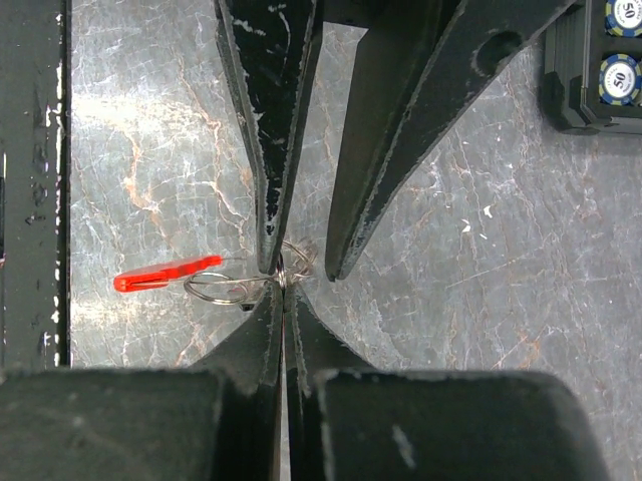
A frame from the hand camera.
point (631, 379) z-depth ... 43.8 centimetres
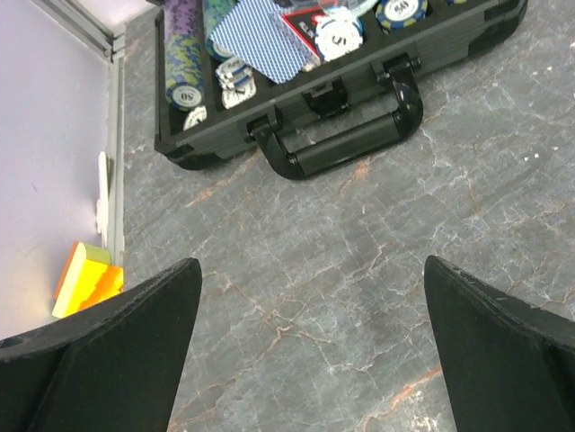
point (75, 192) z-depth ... 49.8 centimetres
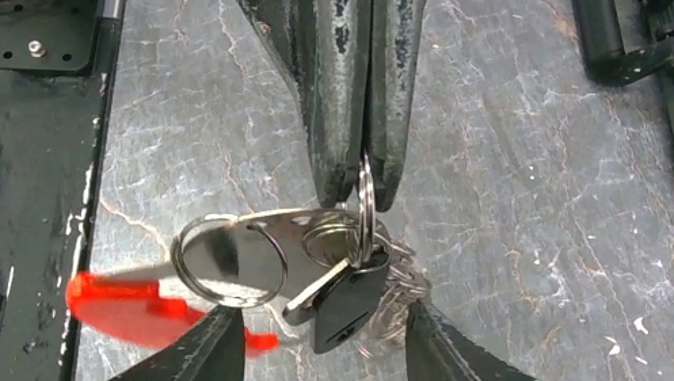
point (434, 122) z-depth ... 41.9 centimetres
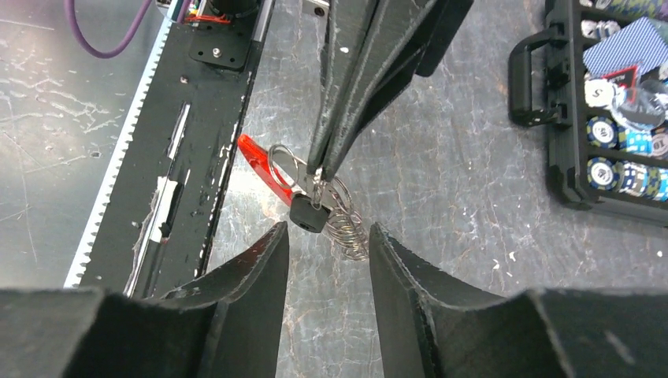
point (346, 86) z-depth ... 13.4 centimetres
